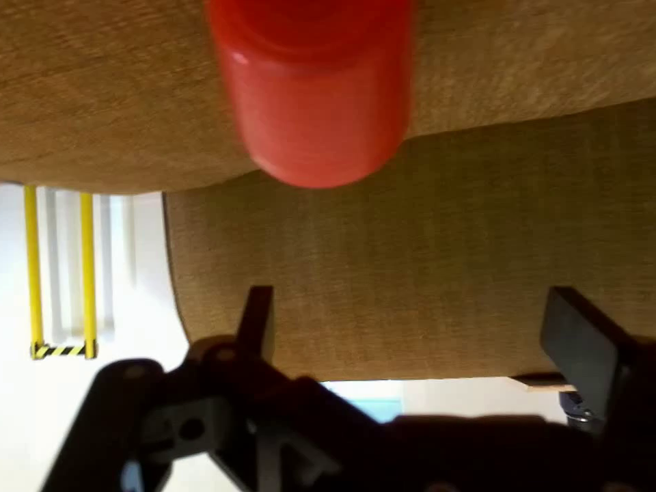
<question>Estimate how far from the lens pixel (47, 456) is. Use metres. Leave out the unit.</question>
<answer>2.724</answer>
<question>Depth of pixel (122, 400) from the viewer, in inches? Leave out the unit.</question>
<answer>3.8</answer>
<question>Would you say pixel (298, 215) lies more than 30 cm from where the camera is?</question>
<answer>Yep.</answer>
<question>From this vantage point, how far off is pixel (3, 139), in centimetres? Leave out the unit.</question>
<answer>30.2</answer>
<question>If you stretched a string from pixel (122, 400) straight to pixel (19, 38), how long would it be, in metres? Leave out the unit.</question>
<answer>0.174</answer>
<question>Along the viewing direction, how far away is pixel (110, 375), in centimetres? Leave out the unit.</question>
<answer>10.3</answer>
